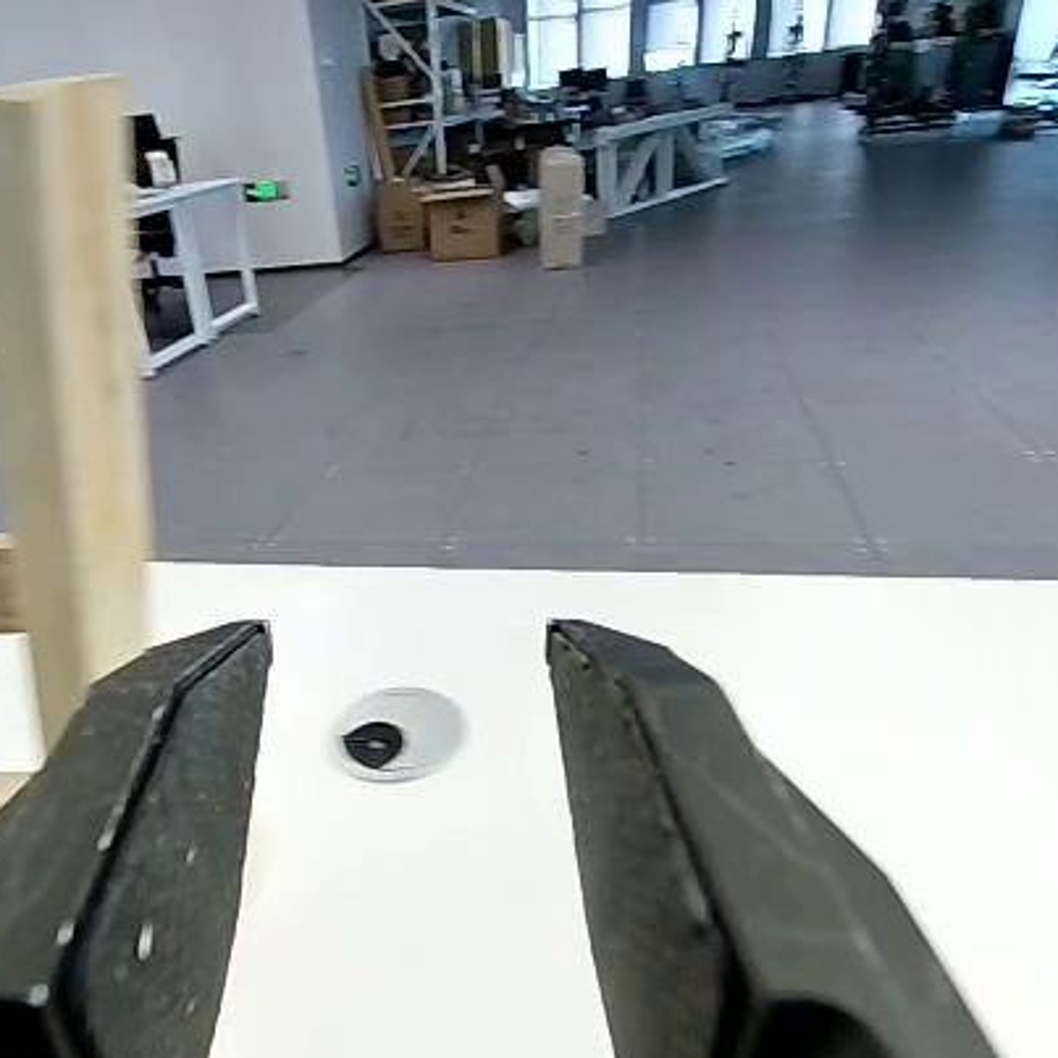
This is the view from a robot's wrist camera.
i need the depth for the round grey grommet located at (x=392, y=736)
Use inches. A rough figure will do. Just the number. 12
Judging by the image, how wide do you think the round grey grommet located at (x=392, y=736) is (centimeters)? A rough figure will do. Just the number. 5
